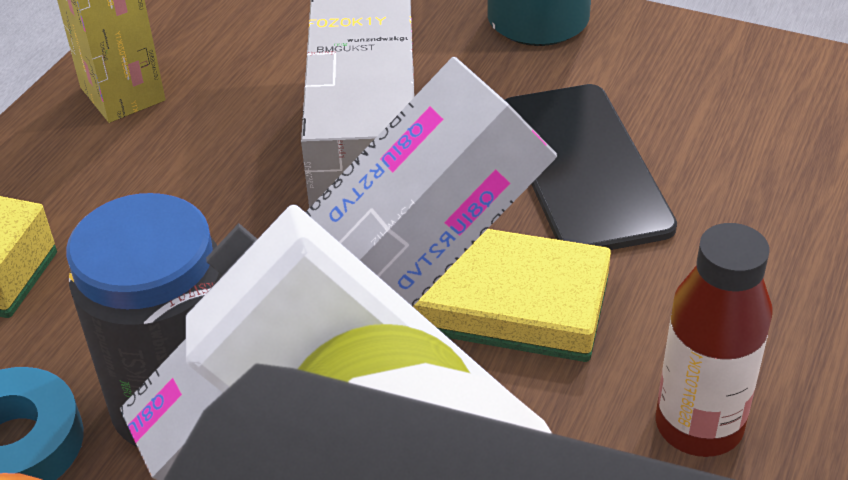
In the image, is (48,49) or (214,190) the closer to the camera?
(214,190)

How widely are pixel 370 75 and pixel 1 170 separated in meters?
0.257

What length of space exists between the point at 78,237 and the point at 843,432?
1.258 ft

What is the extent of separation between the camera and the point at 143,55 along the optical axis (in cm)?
81.6

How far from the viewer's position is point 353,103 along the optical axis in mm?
691

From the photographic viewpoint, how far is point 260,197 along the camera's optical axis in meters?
0.776

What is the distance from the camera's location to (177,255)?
0.569m

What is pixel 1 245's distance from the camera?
0.695 m

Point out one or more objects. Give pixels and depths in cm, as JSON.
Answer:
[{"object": "phone", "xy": [593, 171], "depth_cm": 77.2}, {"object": "sponge", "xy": [522, 295], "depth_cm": 67.7}]

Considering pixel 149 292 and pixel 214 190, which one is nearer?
pixel 149 292

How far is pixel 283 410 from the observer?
0.248m

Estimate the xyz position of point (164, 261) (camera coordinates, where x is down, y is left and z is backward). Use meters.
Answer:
(0.010, 0.115, -0.566)

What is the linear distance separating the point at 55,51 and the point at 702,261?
5.176ft

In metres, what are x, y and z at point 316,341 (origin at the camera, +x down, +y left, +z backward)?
(0.030, 0.031, -0.372)

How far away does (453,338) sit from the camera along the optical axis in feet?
2.255

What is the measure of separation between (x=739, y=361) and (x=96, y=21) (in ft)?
1.449

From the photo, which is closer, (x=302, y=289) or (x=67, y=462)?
(x=302, y=289)

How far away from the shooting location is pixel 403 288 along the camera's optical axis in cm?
48.8
